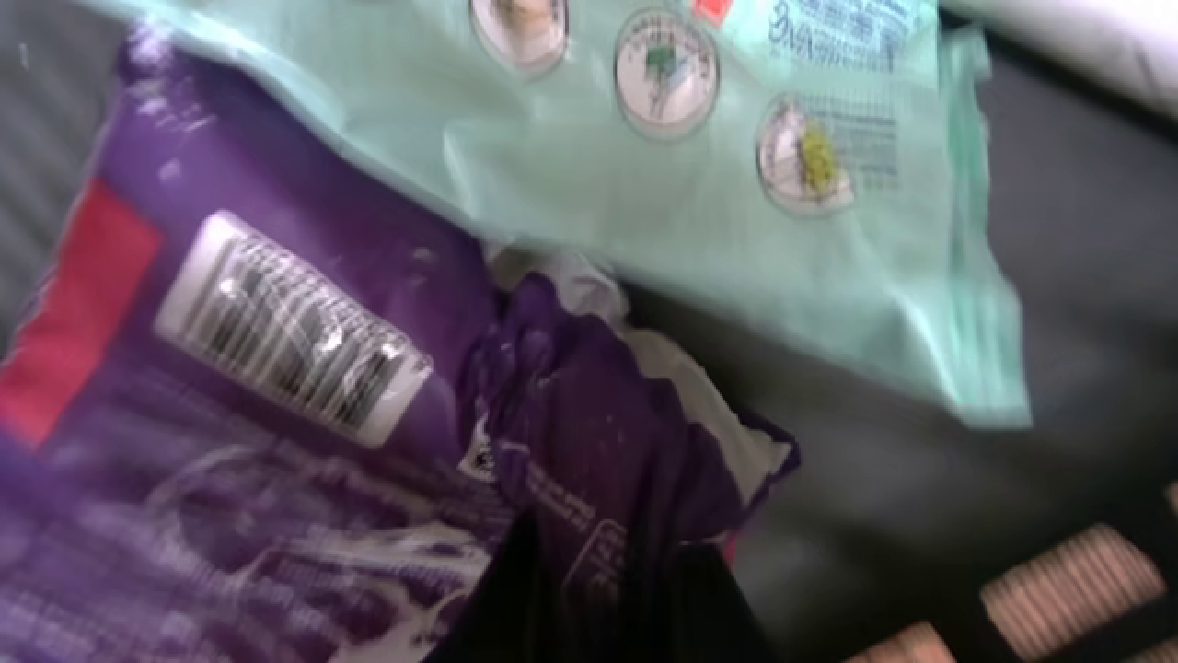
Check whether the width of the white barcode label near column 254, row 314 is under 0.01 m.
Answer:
No.
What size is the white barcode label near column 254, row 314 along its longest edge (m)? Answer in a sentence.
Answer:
I'd say 0.059 m.
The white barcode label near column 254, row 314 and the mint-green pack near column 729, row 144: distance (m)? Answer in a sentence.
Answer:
My estimate is 0.113 m.
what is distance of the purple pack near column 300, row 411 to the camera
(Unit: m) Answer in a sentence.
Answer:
It's 0.136 m away.
